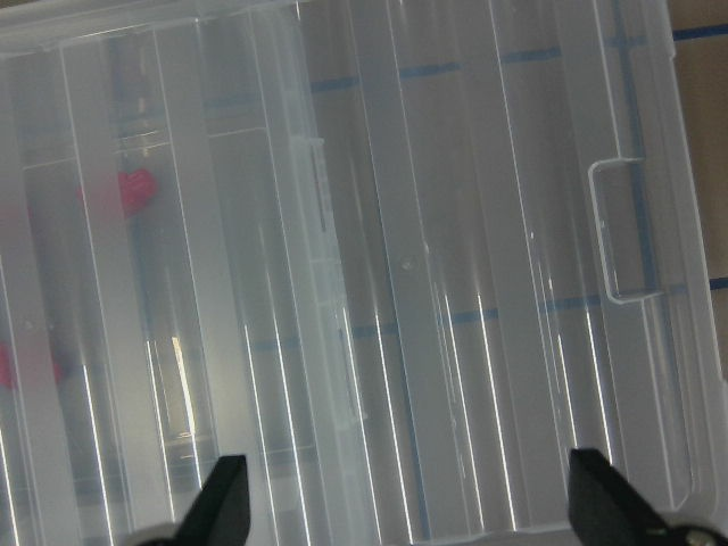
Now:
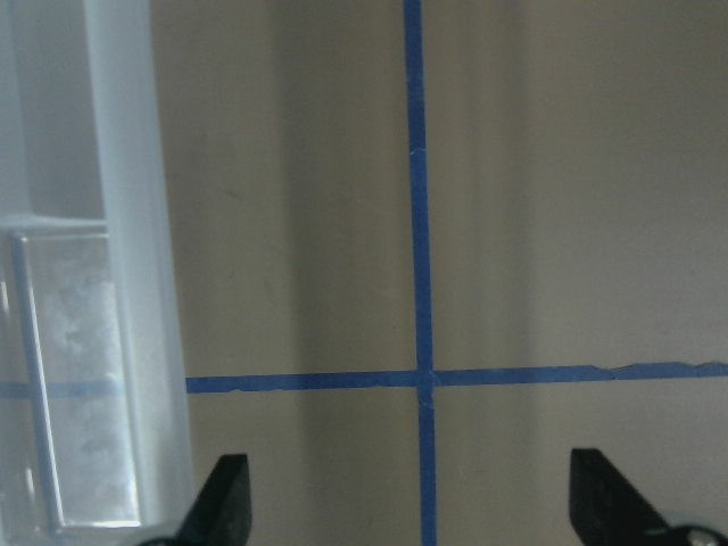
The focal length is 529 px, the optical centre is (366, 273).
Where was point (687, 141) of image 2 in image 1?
out of view
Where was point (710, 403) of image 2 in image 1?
out of view
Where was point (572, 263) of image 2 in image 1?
out of view
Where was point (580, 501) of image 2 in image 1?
on the gripper
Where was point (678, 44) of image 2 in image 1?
out of view
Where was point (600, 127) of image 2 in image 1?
out of view
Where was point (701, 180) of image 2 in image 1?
out of view
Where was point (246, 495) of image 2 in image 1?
on the gripper
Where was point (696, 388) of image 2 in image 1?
out of view
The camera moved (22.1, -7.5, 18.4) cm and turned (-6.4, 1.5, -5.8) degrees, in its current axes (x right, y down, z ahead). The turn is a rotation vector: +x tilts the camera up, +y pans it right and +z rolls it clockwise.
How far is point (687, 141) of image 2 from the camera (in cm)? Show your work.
In image 1: out of view, so can't triangulate
Depth: about 30.7 cm
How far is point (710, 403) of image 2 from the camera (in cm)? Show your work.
In image 1: out of view, so can't triangulate
Depth: about 32.7 cm
